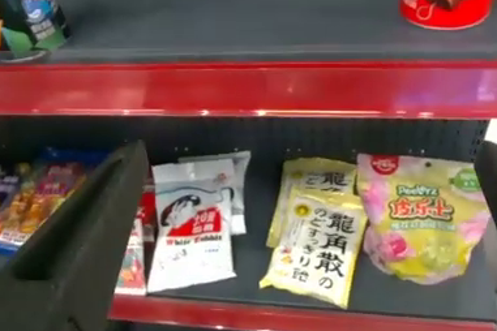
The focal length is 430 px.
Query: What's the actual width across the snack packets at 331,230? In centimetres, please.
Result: 11.8 centimetres wide.
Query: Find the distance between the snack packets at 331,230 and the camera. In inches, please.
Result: Close to 26.8 inches.
